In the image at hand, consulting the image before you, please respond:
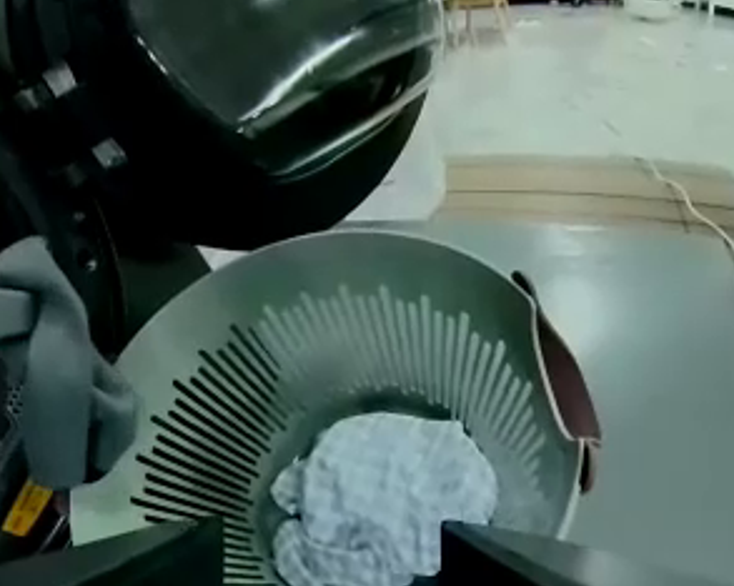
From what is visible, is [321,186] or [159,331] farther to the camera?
[321,186]

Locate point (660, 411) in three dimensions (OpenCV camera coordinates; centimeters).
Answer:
(38.3, 14.2, 41.1)

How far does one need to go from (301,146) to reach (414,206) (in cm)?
63.4

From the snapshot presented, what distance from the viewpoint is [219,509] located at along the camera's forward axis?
353 mm

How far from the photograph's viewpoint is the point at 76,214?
0.271 m

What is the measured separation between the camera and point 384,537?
340 mm

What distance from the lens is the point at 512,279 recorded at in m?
0.242

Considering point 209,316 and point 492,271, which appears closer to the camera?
point 492,271

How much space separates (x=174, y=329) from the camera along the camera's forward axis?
32.0 cm

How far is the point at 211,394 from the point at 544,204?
0.884 m

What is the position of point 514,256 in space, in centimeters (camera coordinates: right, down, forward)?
(26.5, -6.8, 66.4)

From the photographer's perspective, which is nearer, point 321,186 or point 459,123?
point 321,186

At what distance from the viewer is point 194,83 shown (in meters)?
0.236

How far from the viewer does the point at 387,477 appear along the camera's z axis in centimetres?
38.0

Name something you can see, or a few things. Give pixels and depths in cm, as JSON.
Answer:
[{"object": "checked cloth", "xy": [372, 499], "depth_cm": 36.7}]

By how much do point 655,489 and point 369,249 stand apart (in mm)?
425

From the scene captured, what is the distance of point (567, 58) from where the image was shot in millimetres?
2299

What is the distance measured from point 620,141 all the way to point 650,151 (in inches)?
5.41
